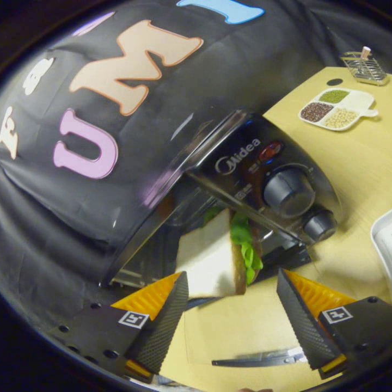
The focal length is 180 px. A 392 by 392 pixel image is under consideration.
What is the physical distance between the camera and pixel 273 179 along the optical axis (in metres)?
0.11

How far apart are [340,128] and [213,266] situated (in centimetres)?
32.1

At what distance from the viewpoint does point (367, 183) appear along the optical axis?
15.4cm

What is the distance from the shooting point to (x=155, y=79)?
17.19 inches

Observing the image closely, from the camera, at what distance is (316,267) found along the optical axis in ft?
0.55

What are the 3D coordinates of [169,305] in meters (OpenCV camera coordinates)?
(-0.020, 0.075, 0.089)

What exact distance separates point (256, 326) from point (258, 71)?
28.63 inches

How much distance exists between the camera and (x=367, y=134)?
0.17m

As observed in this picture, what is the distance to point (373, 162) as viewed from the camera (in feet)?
0.50

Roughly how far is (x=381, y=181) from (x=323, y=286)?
0.19 m

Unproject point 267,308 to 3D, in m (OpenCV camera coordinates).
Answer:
(0.091, 0.185, 0.189)

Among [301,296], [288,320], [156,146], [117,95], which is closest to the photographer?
[301,296]

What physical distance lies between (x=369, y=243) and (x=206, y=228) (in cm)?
20.5

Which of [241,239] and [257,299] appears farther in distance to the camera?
[257,299]

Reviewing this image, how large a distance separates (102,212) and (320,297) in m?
0.93

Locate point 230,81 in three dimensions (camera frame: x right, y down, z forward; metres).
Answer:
(0.083, -0.415, 0.447)

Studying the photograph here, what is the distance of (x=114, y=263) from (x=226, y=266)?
151mm

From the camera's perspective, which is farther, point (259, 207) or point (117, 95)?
point (117, 95)

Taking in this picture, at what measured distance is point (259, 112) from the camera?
1.704 feet

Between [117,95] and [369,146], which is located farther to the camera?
[117,95]

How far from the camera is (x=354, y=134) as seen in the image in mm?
194

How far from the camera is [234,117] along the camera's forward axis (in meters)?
0.10

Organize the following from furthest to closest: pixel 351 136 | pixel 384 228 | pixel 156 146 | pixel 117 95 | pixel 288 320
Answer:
pixel 156 146 > pixel 117 95 > pixel 351 136 > pixel 288 320 > pixel 384 228
